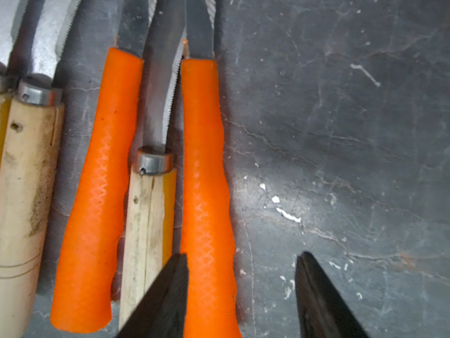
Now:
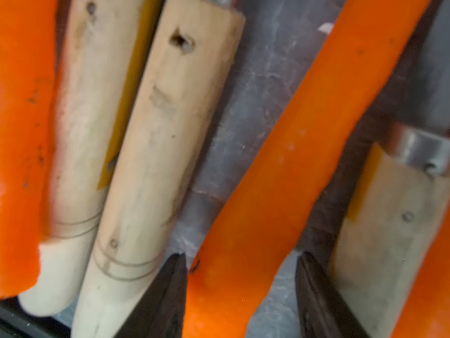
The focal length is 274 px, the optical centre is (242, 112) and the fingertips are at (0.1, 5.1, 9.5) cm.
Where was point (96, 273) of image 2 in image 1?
out of view
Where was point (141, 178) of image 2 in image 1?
[3, 206]
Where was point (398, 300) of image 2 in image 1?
[142, 256]
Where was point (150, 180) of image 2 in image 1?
[9, 207]
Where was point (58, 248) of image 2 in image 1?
out of view
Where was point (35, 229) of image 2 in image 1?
out of view
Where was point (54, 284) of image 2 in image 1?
out of view
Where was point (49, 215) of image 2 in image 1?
out of view
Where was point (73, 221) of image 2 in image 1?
out of view
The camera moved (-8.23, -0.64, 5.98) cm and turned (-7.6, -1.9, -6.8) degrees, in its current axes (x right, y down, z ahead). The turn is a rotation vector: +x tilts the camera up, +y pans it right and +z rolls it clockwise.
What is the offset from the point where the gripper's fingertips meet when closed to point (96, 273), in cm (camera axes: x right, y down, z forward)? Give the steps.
Match in image 1: out of view, so can't triangulate
Depth ≈ 8.9 cm
Right of the camera ≈ -4.8 cm
Down from the camera ≈ 4.9 cm
From the fingertips = (right, down, depth) - fingertips = (-4.8, 4.9, 8.9) - (0.1, 5.1, 9.5) = (-4.9, -0.2, -0.6) cm
Between the fingers? maybe
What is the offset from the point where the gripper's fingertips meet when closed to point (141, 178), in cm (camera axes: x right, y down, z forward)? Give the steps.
Match in image 1: (3, 206)
Lens distortion: small
With the camera's turn undone = (3, 206) rotated by (7.6, 1.9, 6.8) degrees = (18, 139)
Shift in x = 18 - 141 = -123 px
Pixels from centre = 18 - 242 = -224 px
Depth = (focal length * move right - pixels from centre * move ahead) / shift = (274 * (-8.23) - (-224) * 5.98) / (-123) = (-2255.02 - (-1339.52)) / (-123) = -915.5 / (-123) = 7.4 cm
Right of the camera = (x - centre x) * depth / focal length = (141 - 242) * 7.4 / 274 = -2.7 cm
Down from the camera = (y - centre y) * depth / focal length = (178 - 112) * 7.4 / 274 = 1.8 cm
From the fingertips = (right, down, depth) - fingertips = (-2.7, 1.8, 7.4) - (0.1, 5.1, 9.5) = (-2.8, -3.3, -2.1) cm
Between the fingers? no
